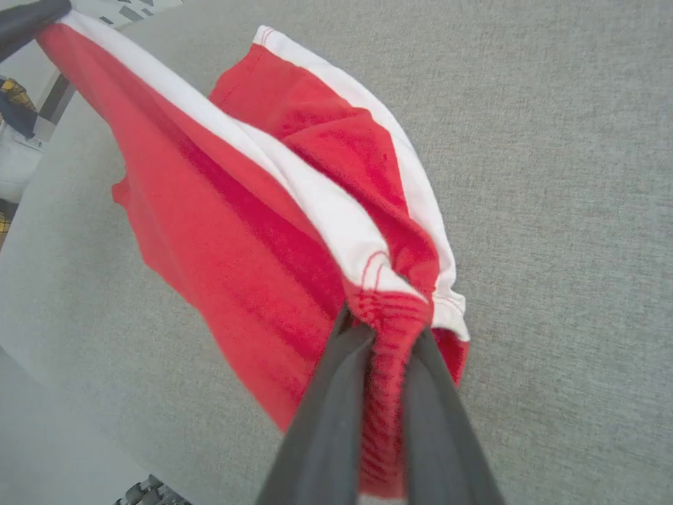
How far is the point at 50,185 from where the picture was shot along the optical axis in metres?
0.46

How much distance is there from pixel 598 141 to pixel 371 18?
0.614 feet

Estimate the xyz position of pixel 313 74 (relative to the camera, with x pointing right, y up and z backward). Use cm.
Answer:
(-1.6, 12.4, -24.3)

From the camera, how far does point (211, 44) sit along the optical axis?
0.36 meters

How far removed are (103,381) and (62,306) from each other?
0.11 metres

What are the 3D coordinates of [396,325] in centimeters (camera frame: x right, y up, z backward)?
(1.4, -1.7, -8.0)

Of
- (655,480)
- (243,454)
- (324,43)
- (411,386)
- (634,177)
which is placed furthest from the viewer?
(324,43)

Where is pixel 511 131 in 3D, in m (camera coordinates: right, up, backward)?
(0.092, 0.063, -0.172)

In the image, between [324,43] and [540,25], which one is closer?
[540,25]

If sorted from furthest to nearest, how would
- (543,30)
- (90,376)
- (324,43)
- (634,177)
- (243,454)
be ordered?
(90,376)
(324,43)
(243,454)
(543,30)
(634,177)

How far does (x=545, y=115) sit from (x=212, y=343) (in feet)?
0.80

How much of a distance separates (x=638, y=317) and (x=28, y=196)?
667mm

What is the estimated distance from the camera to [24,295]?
0.42 meters

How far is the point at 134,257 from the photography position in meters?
0.31

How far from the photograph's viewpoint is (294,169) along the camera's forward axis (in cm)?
14.0

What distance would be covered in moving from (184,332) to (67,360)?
17.3 centimetres

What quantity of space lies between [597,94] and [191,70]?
0.36m

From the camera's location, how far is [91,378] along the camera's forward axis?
12.48 inches

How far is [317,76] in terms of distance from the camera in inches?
9.42

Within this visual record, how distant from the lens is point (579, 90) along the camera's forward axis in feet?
0.53

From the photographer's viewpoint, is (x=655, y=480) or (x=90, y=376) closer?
(x=655, y=480)

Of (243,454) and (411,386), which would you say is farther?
(243,454)

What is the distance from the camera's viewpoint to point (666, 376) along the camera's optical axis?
0.387 feet
